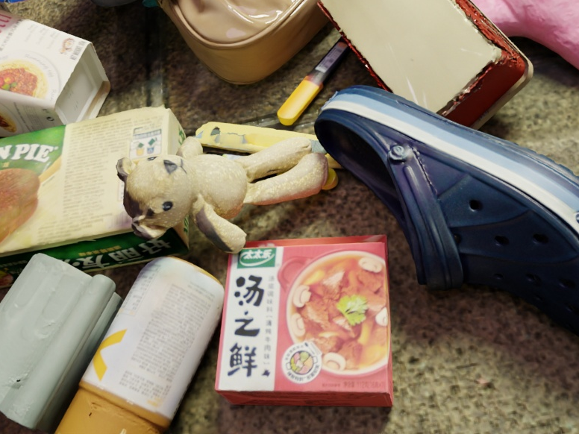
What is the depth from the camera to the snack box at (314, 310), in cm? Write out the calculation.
Edge pixels: (220, 326), (391, 328)
Physical size across the line of sight ~ 11.9 cm
Size in the image = sqrt((391 - 220)**2 + (328 - 326)**2) = 171 px
Focal length ~ 680 px
Distance from the camera = focal length * physical size / size in the image = 680 * 11.9 / 171 = 47.3 cm
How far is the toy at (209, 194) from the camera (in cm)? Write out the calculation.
Edge pixels: (118, 175), (328, 175)
Physical size across the line of sight ~ 15.3 cm
Size in the image = 328 - 118 = 210 px
Distance from the camera = focal length * physical size / size in the image = 680 * 15.3 / 210 = 49.5 cm
